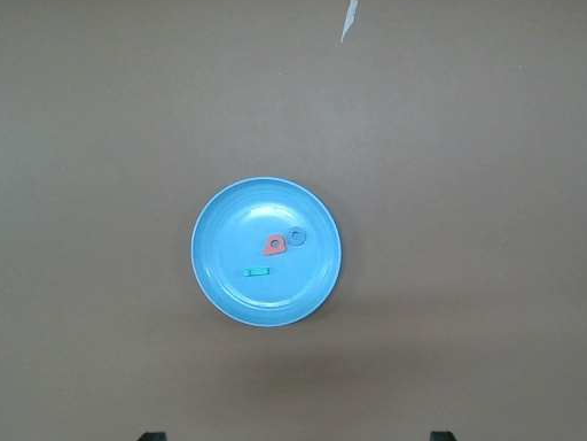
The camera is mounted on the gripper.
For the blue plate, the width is 20 cm.
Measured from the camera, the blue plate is 61 cm away.
